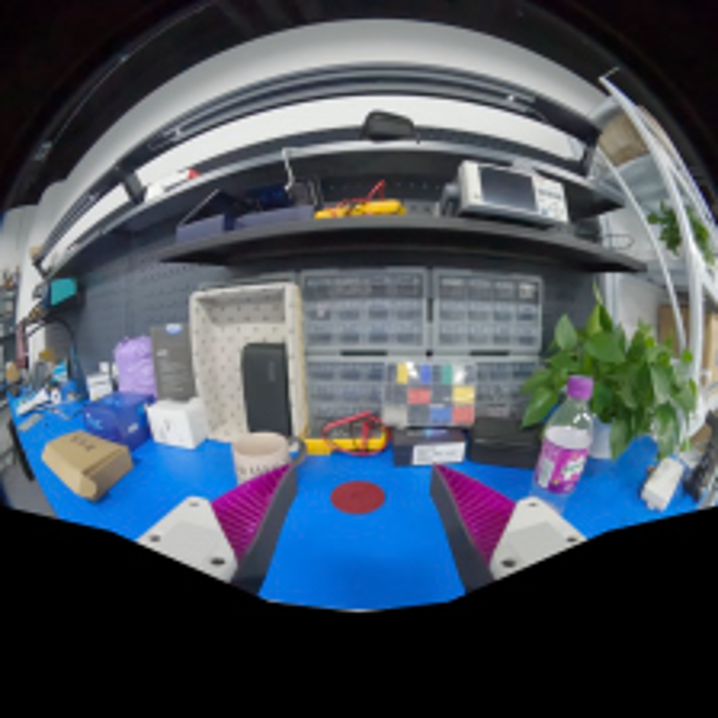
Operator: Note to self: check how much farther the spot at pixel column 299, row 312 is from the camera than the blue worktop at pixel column 360, row 552. Tell me briefly.
Robot: Around 27.9 centimetres, I think.
Operator: Which is closer to the camera if you compare the spot at pixel column 309, row 469 and the spot at pixel column 325, row 350? Tell me briefly.
Robot: Should be the spot at pixel column 309, row 469.
Operator: What's the camera depth reading for the spot at pixel column 318, row 225? Answer in a sentence.
Robot: Its depth is about 43.4 centimetres.
